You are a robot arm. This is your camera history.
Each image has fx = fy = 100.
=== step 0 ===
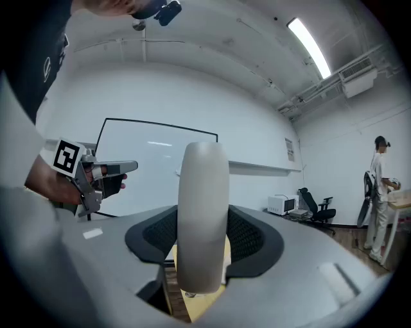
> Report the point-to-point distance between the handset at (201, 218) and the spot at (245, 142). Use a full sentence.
As the crow flies, the handset at (201, 218) to the spot at (245, 142) is 1.48 m.
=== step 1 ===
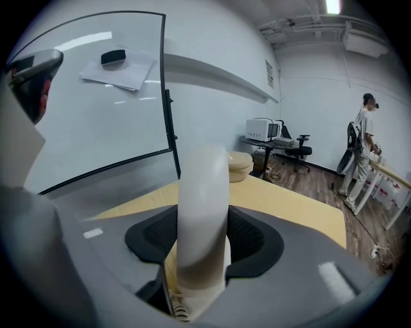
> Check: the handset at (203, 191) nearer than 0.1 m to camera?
yes
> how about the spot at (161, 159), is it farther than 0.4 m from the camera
yes
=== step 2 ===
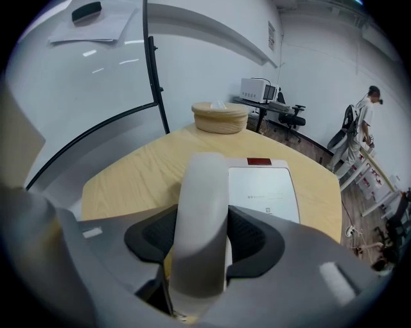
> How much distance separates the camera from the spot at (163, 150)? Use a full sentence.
The spot at (163, 150) lies at roughly 0.29 m from the camera.
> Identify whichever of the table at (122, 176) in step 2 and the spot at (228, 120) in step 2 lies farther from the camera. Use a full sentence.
Comparing how far the table at (122, 176) in step 2 and the spot at (228, 120) in step 2 are from the camera, the farther is the spot at (228, 120) in step 2.
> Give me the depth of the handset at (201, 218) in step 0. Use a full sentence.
Measured from the camera, the handset at (201, 218) in step 0 is 0.08 m away.
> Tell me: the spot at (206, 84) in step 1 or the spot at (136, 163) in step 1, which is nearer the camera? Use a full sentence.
From the camera's viewpoint, the closer of the spot at (206, 84) in step 1 and the spot at (136, 163) in step 1 is the spot at (136, 163) in step 1.
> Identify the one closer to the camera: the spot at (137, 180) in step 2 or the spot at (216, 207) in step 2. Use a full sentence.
Of the spot at (216, 207) in step 2 and the spot at (137, 180) in step 2, the one nearer the lens is the spot at (216, 207) in step 2.
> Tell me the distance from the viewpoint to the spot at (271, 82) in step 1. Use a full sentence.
The distance between the lens and the spot at (271, 82) in step 1 is 1.34 m.
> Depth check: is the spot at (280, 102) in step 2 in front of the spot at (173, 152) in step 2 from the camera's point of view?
no
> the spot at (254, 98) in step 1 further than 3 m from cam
no
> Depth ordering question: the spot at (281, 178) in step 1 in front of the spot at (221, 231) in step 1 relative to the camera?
no
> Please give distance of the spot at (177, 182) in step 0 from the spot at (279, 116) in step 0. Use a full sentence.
The spot at (177, 182) in step 0 and the spot at (279, 116) in step 0 are 2.80 m apart.
